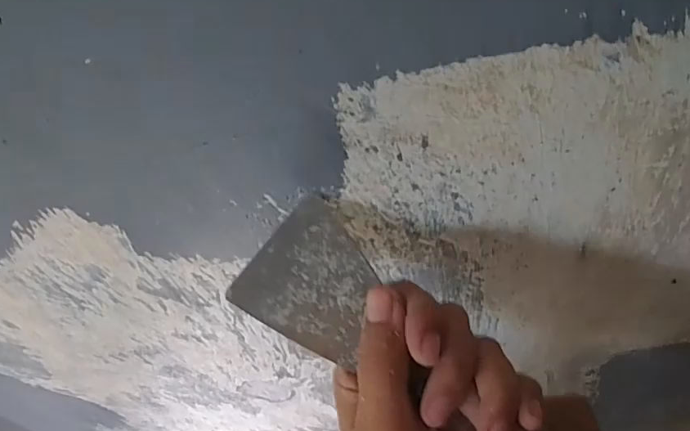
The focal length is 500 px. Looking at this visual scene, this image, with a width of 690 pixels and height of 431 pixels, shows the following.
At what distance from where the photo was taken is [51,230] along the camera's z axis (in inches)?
8.92

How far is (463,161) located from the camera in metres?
0.20

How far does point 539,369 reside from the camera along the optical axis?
1.138 ft

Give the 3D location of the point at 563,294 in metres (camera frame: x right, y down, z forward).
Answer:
(0.129, 0.040, 0.273)

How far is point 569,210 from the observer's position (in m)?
0.22

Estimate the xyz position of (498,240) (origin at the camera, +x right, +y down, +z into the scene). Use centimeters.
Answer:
(7.5, 1.0, 23.8)

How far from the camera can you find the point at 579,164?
19.6cm

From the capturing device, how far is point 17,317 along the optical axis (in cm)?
29.7

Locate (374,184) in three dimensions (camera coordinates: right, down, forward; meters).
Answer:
(0.012, -0.013, 0.211)

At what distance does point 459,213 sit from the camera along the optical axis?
0.733ft

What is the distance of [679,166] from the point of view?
0.19 meters

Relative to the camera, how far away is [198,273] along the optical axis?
10.24 inches
